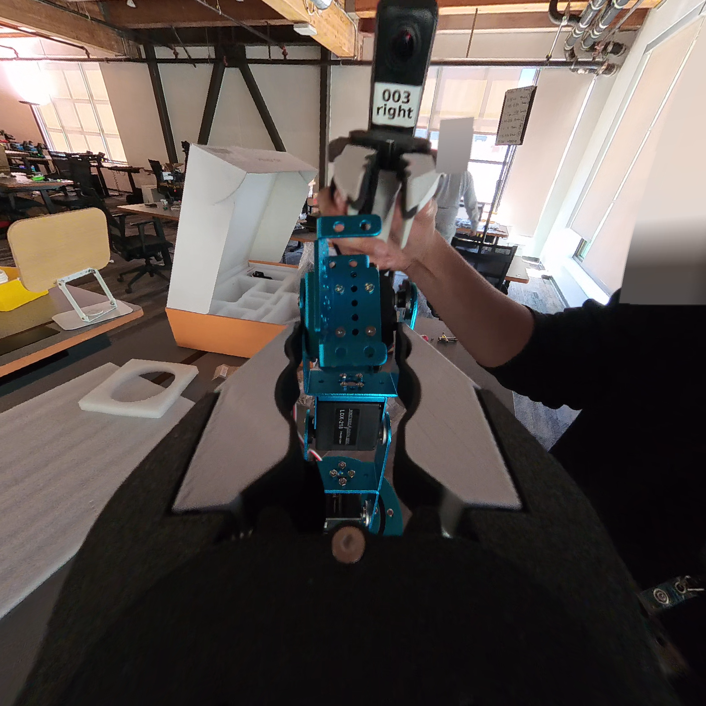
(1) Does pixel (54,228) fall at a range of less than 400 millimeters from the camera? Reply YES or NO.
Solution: NO
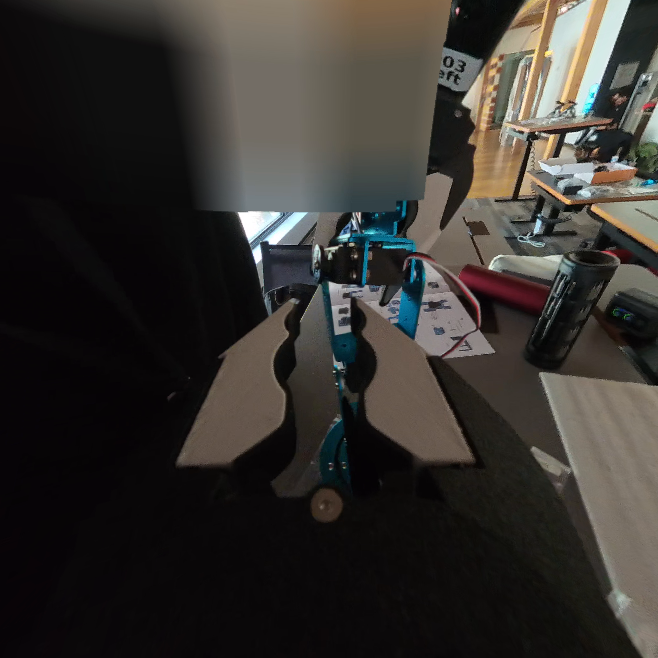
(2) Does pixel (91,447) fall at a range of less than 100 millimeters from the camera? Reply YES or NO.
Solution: NO
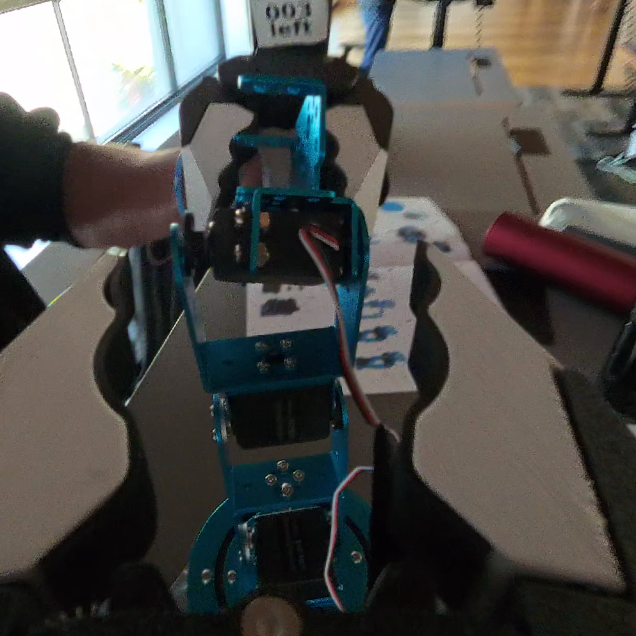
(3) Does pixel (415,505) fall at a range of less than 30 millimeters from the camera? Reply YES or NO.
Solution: NO
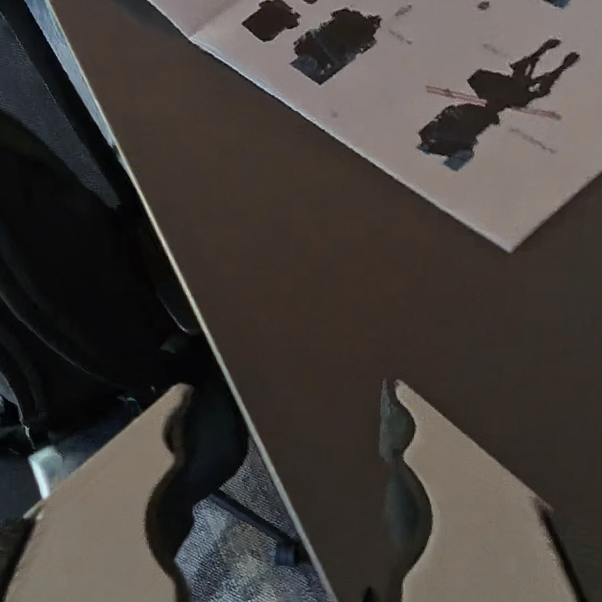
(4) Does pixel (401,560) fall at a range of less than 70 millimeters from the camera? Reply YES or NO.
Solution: NO
